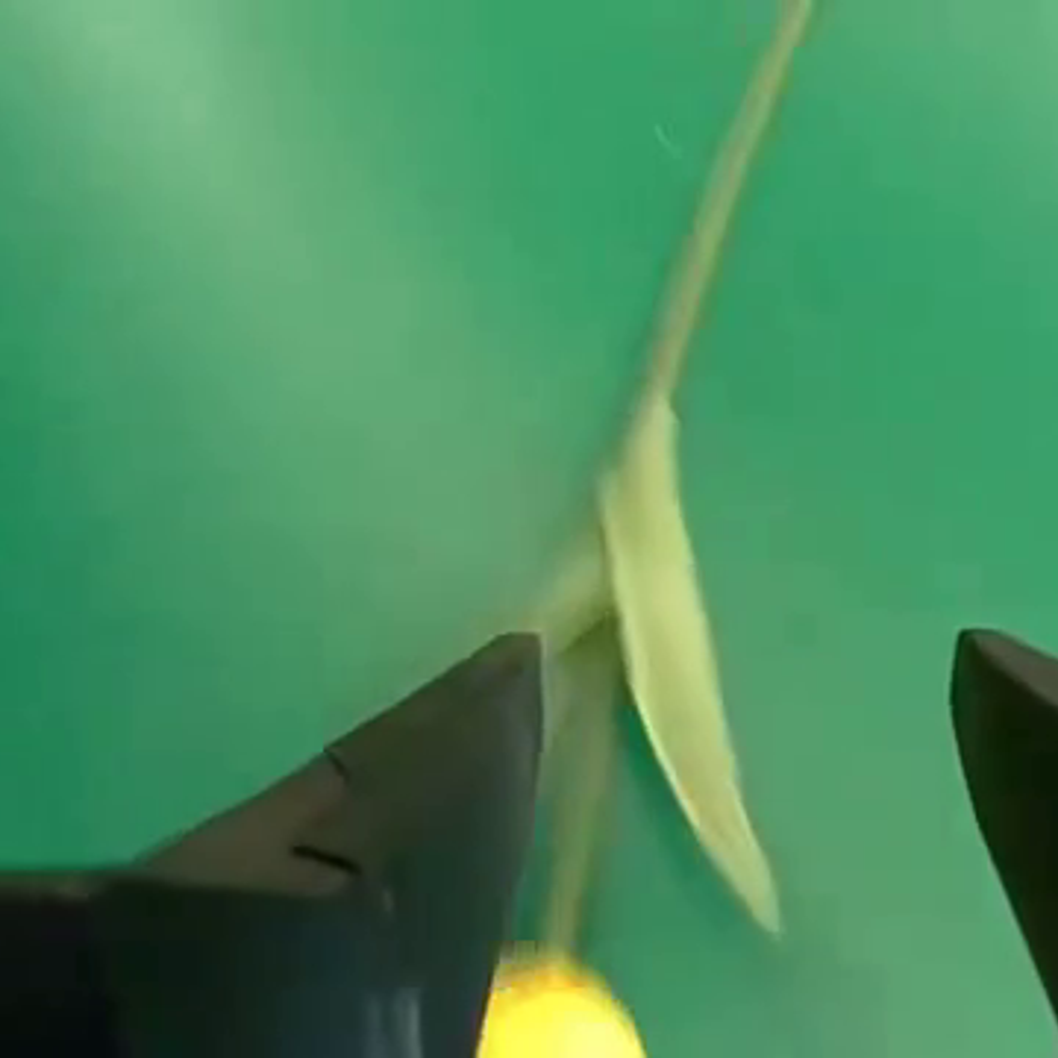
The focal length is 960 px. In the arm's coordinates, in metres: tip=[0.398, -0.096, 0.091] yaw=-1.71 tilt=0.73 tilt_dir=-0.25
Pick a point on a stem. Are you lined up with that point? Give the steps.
Stem: at (727, 768)
Going straight down, the gripper lands at: (656, 774)
Gap right in the image ≈ 0.015 m
Gap up in the image ≈ 0.001 m
Image right, in the arm's axes = (cos(yaw), sin(yaw)) = (cos(-1.71), sin(-1.71)) = (-0.139, -0.990)
Image up, in the arm's axes = (-sin(yaw), cos(yaw)) = (0.990, -0.139)
Move = gap right × image right + gap up × image up = 0.015 × (-0.139, -0.990) + 0.001 × (0.990, -0.139) = (-0.001, -0.015) m
Goal = tip + move = (0.398, -0.096) + (-0.001, -0.015) = (0.397, -0.111) m
Distance to move = √((-0.001)² + (-0.015)²) = 0.015 m
Lined up (within 0.02 m)? 0.015 < 0.02, so yes
